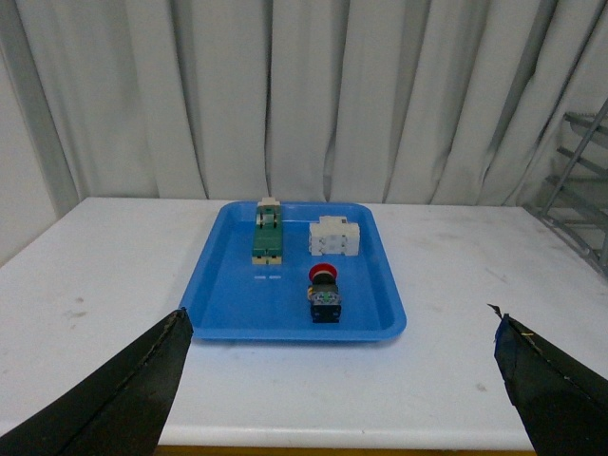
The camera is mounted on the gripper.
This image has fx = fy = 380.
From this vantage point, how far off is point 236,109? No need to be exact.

Approximately 622 mm

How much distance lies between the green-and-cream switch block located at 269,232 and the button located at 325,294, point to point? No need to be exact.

Approximately 170 mm

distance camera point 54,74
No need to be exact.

Approximately 593 mm

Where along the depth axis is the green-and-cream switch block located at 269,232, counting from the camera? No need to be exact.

Approximately 591 mm

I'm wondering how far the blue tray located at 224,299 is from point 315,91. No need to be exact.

Approximately 350 mm

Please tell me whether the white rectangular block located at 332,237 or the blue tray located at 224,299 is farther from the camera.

The white rectangular block

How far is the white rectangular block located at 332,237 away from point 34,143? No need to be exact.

Approximately 531 mm

